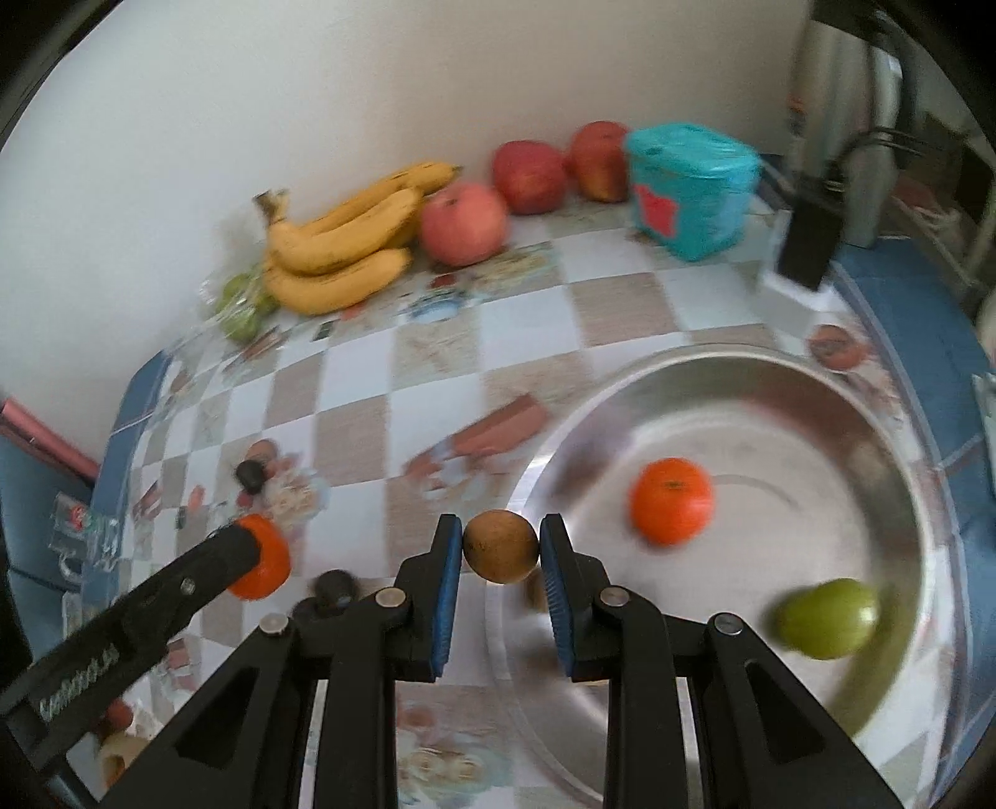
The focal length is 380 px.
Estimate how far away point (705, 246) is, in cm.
22.6
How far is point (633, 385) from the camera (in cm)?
17.9
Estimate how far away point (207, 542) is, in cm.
10.5
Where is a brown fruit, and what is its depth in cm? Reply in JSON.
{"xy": [500, 545], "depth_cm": 12.5}
